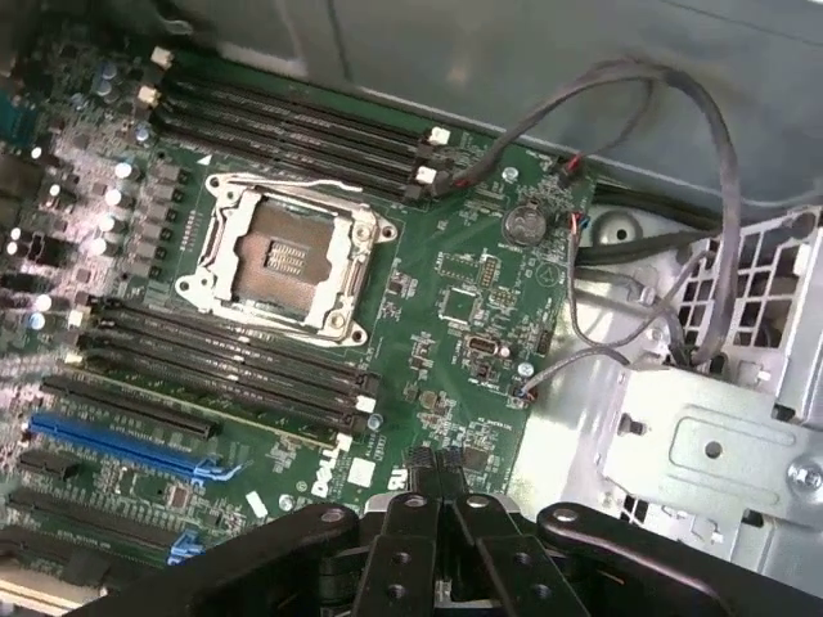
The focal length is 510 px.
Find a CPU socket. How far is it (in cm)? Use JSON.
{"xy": [287, 247], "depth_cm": 26.1}
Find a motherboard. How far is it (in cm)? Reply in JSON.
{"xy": [250, 314], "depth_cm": 26.1}
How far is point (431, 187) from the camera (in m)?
0.243
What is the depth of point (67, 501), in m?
0.260
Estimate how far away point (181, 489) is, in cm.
26.2
